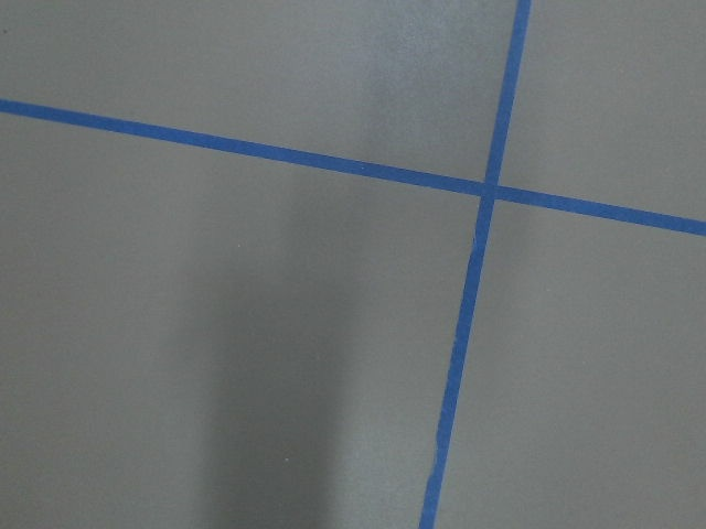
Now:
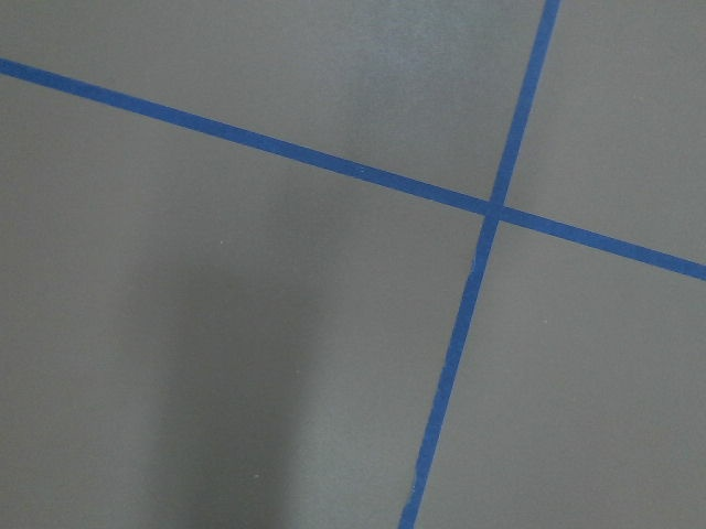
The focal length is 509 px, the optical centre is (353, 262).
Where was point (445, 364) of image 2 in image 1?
[457, 338]
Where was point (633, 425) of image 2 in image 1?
[646, 382]
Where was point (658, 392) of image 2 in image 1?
[667, 348]
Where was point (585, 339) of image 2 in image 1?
[589, 303]
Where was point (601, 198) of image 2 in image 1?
[591, 169]
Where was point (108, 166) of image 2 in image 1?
[138, 187]
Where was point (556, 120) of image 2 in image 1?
[540, 100]
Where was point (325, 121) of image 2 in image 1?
[326, 126]
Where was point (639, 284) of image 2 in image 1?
[637, 246]
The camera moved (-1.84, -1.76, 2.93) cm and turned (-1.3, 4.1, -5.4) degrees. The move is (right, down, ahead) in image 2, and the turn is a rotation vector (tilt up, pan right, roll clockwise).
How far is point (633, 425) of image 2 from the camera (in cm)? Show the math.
Same point in image 1: (646, 382)
Lens distortion: small
With the camera's turn undone = (646, 382) rotated by (1.3, -4.1, 5.4) degrees = (587, 390)
Disparity in x = 587 - 633 = -46 px
Pixels from centre = 587 - 353 = 234 px
Depth = (focal length * move right - pixels from centre * move ahead) / disparity = (509 * (-1.84) - 234 * 2.93) / (-46) = (-936.56 - 685.62) / (-46) = -1622.18 / (-46) = 35.3 cm
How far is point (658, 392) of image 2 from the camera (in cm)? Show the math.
Same point in image 1: (667, 348)
Lens distortion: small
With the camera's turn undone = (667, 348) rotated by (1.3, -4.1, 5.4) degrees = (609, 359)
Disparity in x = 609 - 658 = -49 px
Pixels from centre = 609 - 353 = 256 px
Depth = (focal length * move right - pixels from centre * move ahead) / disparity = (509 * (-1.84) - 256 * 2.93) / (-49) = (-936.56 - 750.08) / (-49) = -1686.64 / (-49) = 34.4 cm
